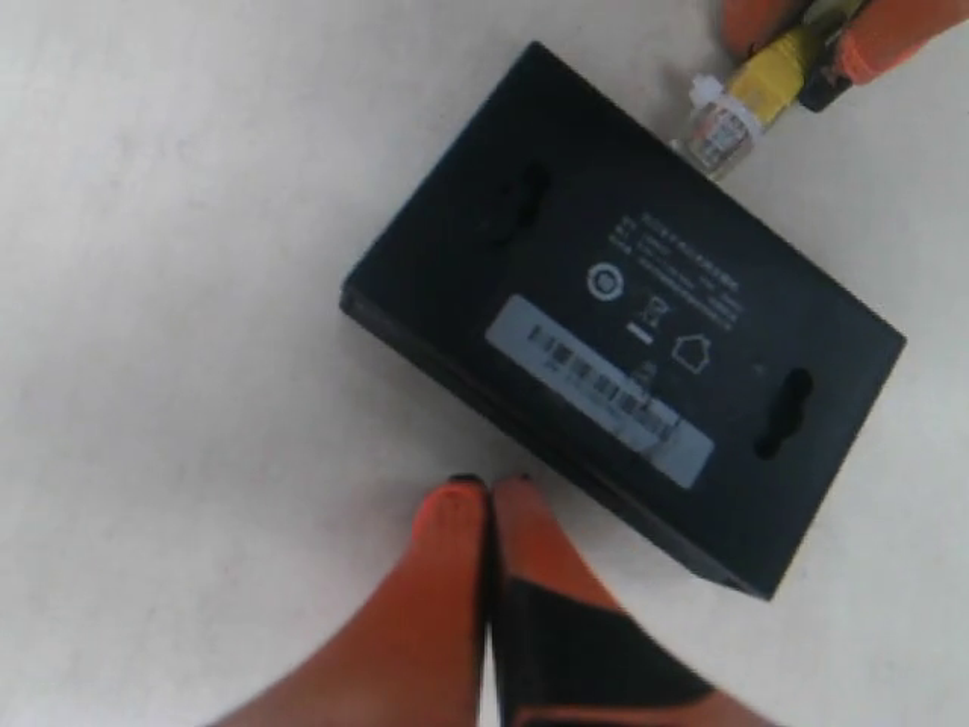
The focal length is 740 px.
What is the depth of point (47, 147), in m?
0.126
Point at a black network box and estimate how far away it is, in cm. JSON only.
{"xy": [621, 311], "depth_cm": 12.0}
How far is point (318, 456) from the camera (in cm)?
12.7
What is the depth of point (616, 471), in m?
0.116
